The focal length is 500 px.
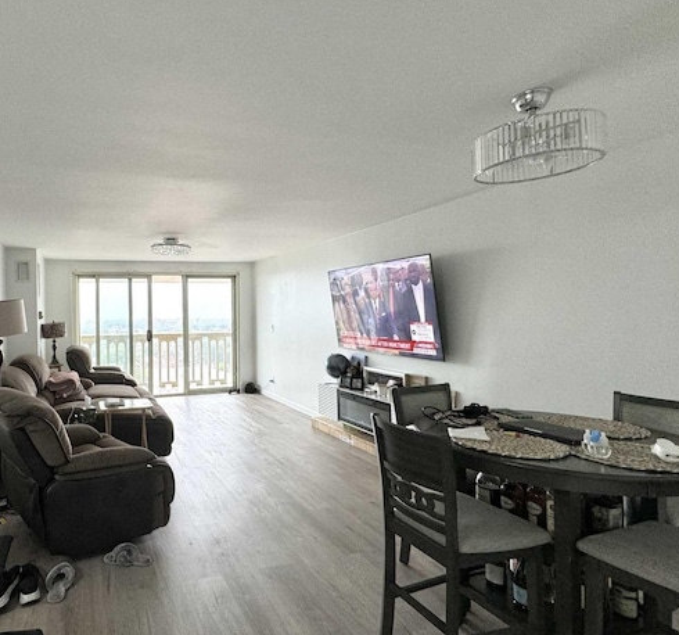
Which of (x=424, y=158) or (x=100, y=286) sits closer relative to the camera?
(x=424, y=158)

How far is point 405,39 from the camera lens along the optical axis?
1.68 m

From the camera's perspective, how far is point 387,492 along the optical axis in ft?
6.88

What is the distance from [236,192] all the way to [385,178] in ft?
3.58

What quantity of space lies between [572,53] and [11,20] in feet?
6.12

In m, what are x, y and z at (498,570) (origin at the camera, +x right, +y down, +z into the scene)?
(0.67, 1.09, 2.20)

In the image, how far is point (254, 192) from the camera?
364 cm

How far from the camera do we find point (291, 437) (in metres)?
5.63

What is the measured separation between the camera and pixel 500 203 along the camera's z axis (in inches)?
149

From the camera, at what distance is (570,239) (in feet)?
10.8

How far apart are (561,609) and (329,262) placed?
4.84m

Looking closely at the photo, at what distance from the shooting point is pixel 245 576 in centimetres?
261

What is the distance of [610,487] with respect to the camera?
1.66 meters

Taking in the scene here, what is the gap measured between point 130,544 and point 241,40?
107 inches

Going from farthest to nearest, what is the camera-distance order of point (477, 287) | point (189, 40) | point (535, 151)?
point (477, 287), point (535, 151), point (189, 40)

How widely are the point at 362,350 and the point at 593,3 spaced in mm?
4133

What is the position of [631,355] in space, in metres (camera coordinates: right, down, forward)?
(1.64, 0.22, 2.97)

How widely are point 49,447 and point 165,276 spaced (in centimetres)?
595

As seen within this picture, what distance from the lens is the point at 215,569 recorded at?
105 inches

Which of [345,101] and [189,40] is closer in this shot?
[189,40]

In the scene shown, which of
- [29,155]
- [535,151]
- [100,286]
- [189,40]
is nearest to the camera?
[189,40]

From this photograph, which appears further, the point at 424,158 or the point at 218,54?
the point at 424,158

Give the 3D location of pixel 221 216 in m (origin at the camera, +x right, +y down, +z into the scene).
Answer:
(-1.11, -0.94, 4.54)
